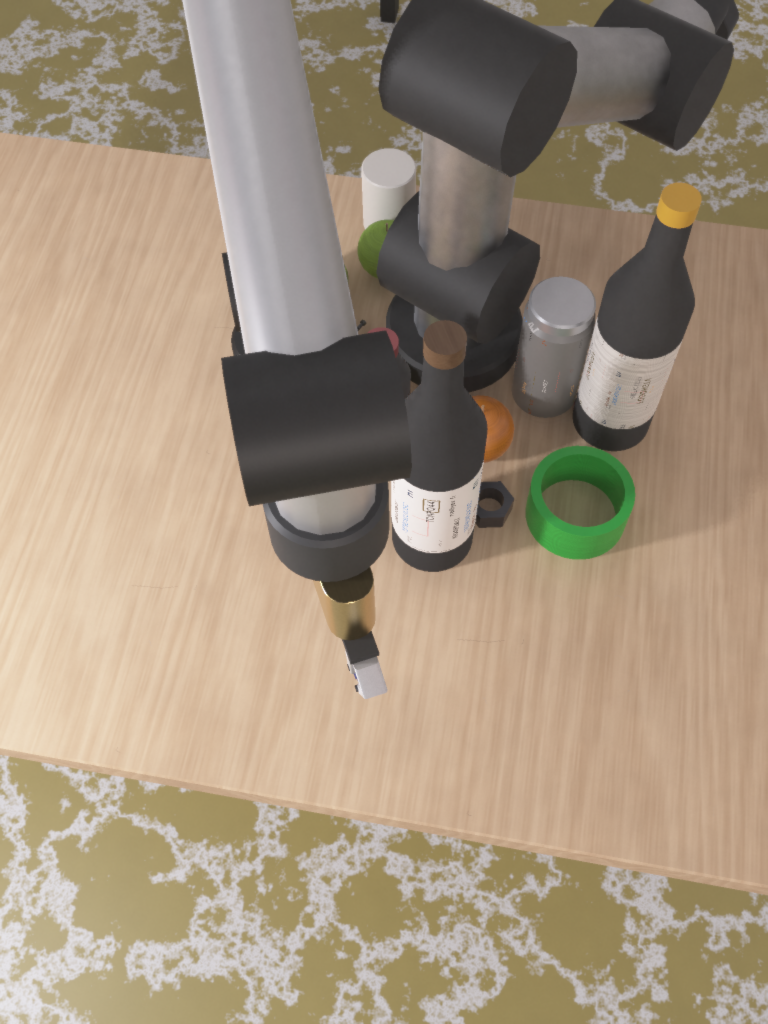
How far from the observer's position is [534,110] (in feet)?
2.675

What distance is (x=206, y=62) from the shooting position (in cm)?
55.3

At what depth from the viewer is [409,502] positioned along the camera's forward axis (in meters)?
0.894

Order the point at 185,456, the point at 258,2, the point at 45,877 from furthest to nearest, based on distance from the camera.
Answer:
1. the point at 45,877
2. the point at 185,456
3. the point at 258,2

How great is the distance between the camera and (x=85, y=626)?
0.973 m

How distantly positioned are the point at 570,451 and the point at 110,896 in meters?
0.903

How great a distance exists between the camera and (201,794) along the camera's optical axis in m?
1.509

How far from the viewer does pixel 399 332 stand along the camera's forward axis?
1083 millimetres

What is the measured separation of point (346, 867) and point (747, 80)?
172.3 cm

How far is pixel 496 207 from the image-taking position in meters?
0.912

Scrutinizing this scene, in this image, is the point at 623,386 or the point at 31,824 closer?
the point at 623,386

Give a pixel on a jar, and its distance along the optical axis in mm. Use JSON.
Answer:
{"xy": [553, 346], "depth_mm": 967}

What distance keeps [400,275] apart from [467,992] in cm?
92.5

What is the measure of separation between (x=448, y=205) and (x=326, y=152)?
4.208 ft

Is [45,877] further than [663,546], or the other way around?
[45,877]

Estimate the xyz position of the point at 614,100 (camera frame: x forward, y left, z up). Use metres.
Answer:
(0.940, -0.201, 0.358)

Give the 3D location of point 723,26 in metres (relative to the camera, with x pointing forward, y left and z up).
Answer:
(1.127, -0.354, 0.507)

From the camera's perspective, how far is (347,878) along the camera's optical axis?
1454 millimetres
